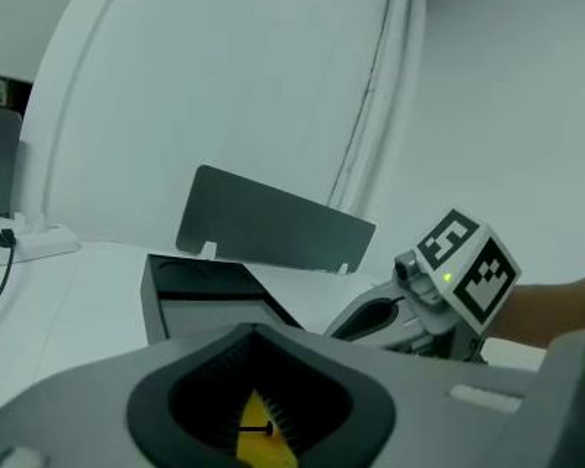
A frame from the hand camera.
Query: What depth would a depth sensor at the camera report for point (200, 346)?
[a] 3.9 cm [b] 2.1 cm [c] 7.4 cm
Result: [c]
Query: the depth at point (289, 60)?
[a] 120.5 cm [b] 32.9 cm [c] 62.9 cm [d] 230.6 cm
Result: [c]
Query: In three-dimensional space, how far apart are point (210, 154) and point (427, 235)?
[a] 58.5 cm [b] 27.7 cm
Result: [a]
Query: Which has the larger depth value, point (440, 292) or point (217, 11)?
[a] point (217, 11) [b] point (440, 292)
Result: [a]
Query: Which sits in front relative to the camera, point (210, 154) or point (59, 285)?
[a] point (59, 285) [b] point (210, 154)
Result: [a]
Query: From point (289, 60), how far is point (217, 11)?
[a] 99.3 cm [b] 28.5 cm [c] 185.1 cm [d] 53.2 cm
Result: [b]
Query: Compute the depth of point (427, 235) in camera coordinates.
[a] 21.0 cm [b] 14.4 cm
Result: [a]
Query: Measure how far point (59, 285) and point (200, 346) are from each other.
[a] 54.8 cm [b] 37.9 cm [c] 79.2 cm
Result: [b]
